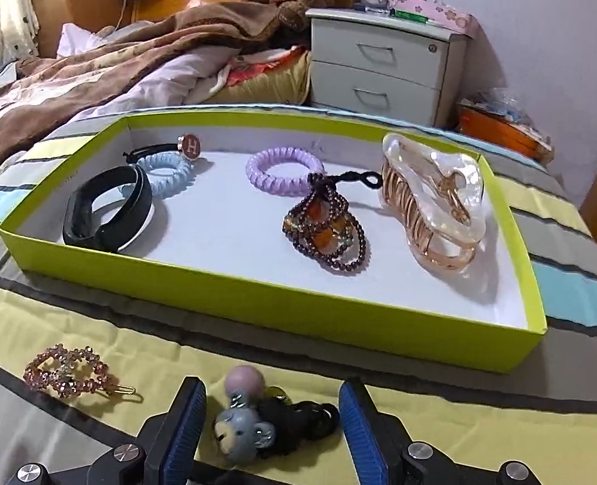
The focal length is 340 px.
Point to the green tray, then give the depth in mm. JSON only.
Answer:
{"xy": [272, 298], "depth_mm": 120}

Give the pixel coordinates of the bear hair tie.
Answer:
(268,425)

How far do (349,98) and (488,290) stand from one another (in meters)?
0.90

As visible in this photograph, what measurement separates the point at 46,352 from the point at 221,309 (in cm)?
8.7

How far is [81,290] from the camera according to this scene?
0.15 metres

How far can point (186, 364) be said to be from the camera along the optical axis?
125mm

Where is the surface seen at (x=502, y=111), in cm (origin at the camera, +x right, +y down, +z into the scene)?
(69.6, -47.6, 95.5)

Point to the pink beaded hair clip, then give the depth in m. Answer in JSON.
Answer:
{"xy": [72, 370], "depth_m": 0.109}

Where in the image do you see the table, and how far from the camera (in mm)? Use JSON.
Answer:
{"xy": [465, 410], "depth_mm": 113}

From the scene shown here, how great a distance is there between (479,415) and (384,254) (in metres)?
0.09

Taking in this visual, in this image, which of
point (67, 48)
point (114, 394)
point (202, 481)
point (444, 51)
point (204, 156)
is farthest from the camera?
point (67, 48)

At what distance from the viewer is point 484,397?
0.12 m

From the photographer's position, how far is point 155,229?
182 millimetres

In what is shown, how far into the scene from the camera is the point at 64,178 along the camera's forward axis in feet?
0.63

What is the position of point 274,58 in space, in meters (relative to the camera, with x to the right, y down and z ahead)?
(-0.059, -0.561, 0.920)

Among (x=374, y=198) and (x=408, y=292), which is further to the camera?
(x=374, y=198)

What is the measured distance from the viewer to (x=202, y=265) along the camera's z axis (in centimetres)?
16.3

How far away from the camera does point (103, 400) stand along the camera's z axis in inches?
4.30

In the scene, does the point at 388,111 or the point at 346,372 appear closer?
the point at 346,372

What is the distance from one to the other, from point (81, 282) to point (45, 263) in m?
0.03

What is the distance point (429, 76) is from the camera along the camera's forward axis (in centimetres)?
77.3

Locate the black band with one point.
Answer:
(109,210)
